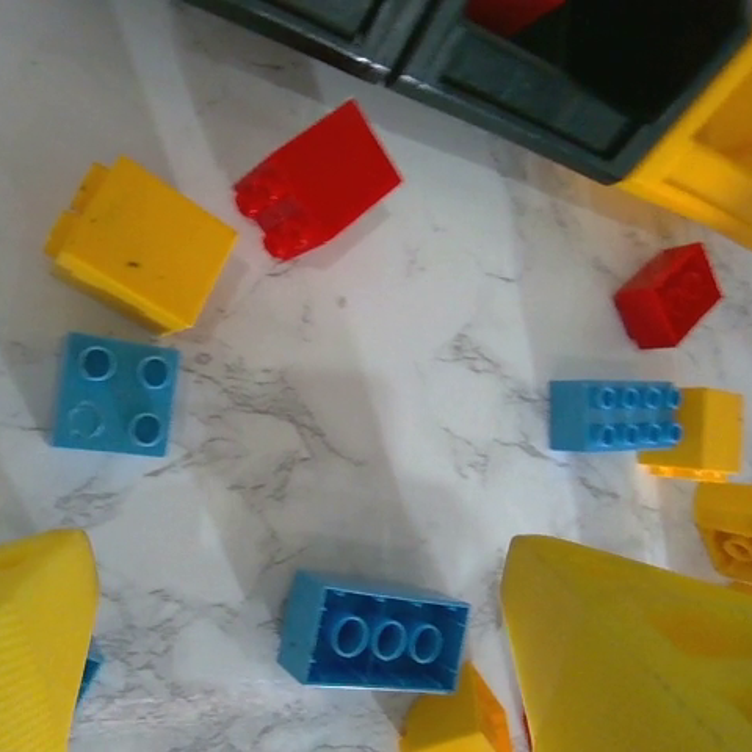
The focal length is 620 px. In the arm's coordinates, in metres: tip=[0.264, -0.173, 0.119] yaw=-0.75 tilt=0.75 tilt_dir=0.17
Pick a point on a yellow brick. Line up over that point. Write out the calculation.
Yellow brick: at (691, 431)
Where the gripper would land: (129, 486)
Error right in the picture ~ 0.247 m
Error up in the picture ~ 0.015 m
Picture right, in the arm's axes = (cos(yaw), sin(yaw)) = (cos(-0.75), sin(-0.75)) = (0.732, -0.682)
Picture up, in the arm's axes = (-sin(yaw), cos(yaw)) = (0.682, 0.732)
Move = error right * picture right + error up * picture up = 0.247 * (0.732, -0.682) + 0.015 * (0.682, 0.732) = (0.191, -0.157) m
New position = tip + move = (0.264, -0.173) + (0.191, -0.157) = (0.455, -0.330) m
Length of the move = sqrt(0.191**2 + (-0.157)**2) = 0.247 m
Lined up before the move (within 0.02 m)? 0.247 >= 0.02, so no
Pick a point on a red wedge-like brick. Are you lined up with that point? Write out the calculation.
Red wedge-like brick: at (317, 177)
Where the gripper would land: (129, 486)
Error right in the picture ~ 0.047 m
Error up in the picture ~ 0.095 m
Picture right, in the arm's axes = (cos(yaw), sin(yaw)) = (cos(-0.75), sin(-0.75)) = (0.732, -0.682)
Picture up, in the arm's axes = (-sin(yaw), cos(yaw)) = (0.682, 0.732)
Move = error right * picture right + error up * picture up = 0.047 * (0.732, -0.682) + 0.095 * (0.682, 0.732) = (0.099, 0.037) m
New position = tip + move = (0.264, -0.173) + (0.099, 0.037) = (0.363, -0.136) m
Length of the move = sqrt(0.099**2 + 0.037**2) = 0.106 m
Lined up (within 0.02 m)? 0.106 >= 0.02, so no
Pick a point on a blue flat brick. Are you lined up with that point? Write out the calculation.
Blue flat brick: at (613, 415)
Where the gripper would land: (129, 486)
Error right in the picture ~ 0.200 m
Error up in the picture ~ 0.023 m
Picture right, in the arm's axes = (cos(yaw), sin(yaw)) = (cos(-0.75), sin(-0.75)) = (0.732, -0.682)
Picture up, in the arm's axes = (-sin(yaw), cos(yaw)) = (0.682, 0.732)
Move = error right * picture right + error up * picture up = 0.200 * (0.732, -0.682) + 0.023 * (0.682, 0.732) = (0.162, -0.120) m
New position = tip + move = (0.264, -0.173) + (0.162, -0.120) = (0.426, -0.293) m
Length of the move = sqrt(0.162**2 + (-0.120)**2) = 0.202 m
Lined up (within 0.02 m)? 0.202 >= 0.02, so no
